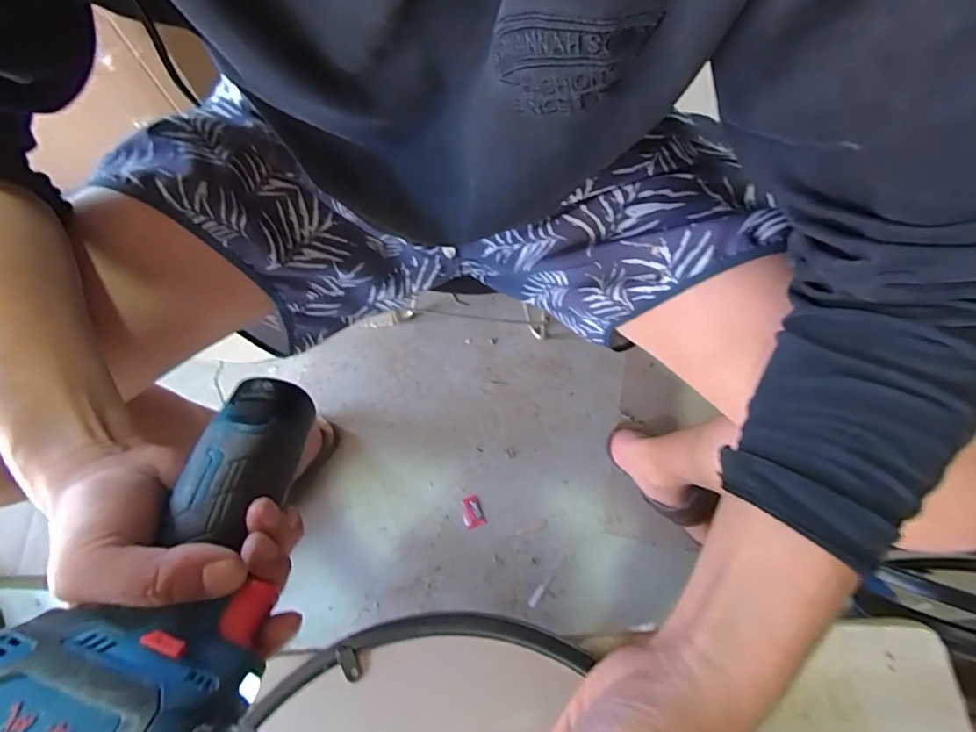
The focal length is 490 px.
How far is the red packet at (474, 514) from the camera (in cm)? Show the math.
Edges: (466, 496), (477, 527)
Real size ≈ 5.3 cm
Size in the image = √((477 - 466)² + (527 - 496)²) = 33 px
Depth = focal length · real size / size in the image = 490 · 5.3 / 33 = 78.7 cm
